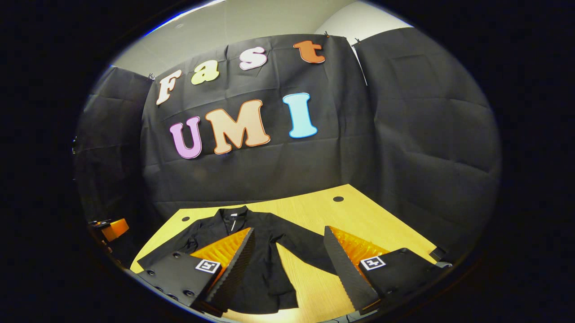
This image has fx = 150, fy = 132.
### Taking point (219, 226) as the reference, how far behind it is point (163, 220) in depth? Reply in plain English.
Depth difference is 34.8 centimetres.

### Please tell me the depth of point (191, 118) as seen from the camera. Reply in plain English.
Its depth is about 76.6 centimetres.

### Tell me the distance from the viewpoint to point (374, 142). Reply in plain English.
That's 82.2 centimetres.

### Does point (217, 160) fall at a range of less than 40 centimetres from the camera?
no

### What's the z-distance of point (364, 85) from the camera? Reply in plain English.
Roughly 70.3 centimetres from the viewpoint.

